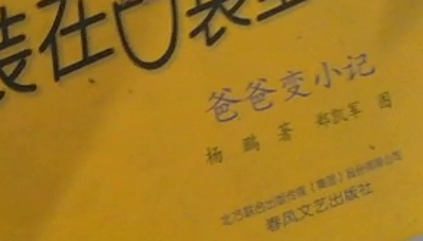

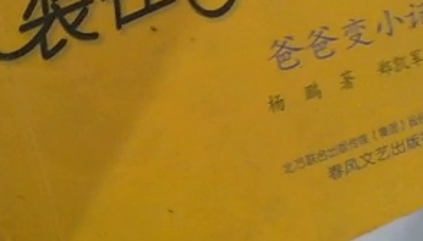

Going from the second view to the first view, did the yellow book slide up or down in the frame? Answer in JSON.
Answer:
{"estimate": "down"}
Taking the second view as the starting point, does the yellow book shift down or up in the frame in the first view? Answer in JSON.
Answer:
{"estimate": "down"}
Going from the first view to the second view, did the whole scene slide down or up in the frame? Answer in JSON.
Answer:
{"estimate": "up"}
